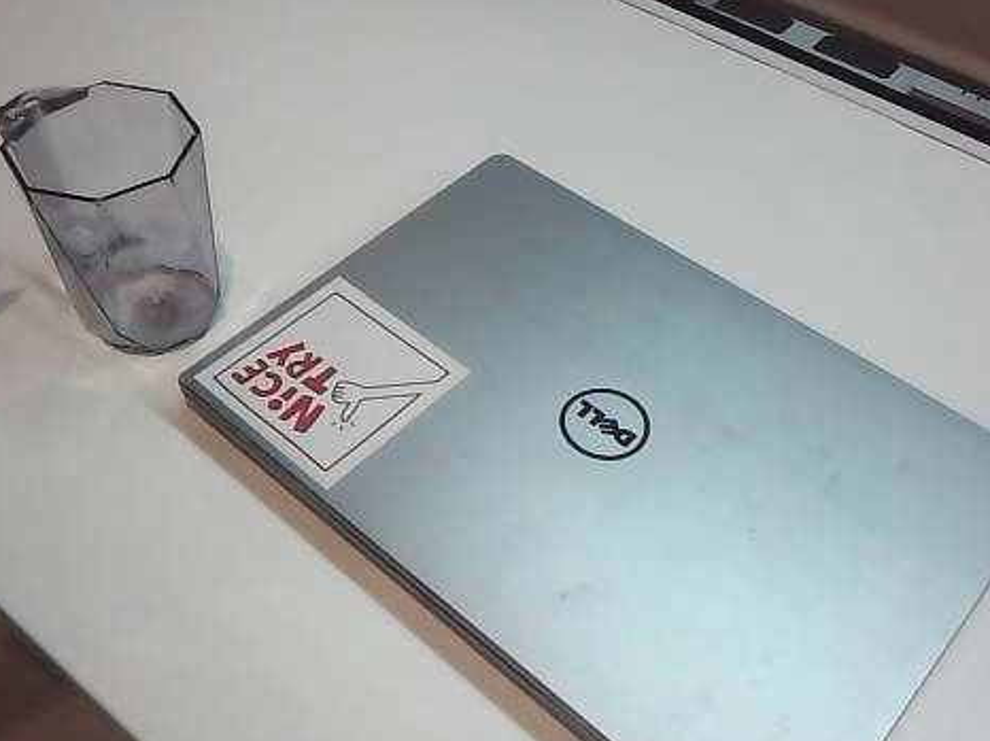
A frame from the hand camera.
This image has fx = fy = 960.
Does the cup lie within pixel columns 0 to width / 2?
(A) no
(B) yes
(B) yes
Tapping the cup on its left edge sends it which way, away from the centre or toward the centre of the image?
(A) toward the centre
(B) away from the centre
(A) toward the centre
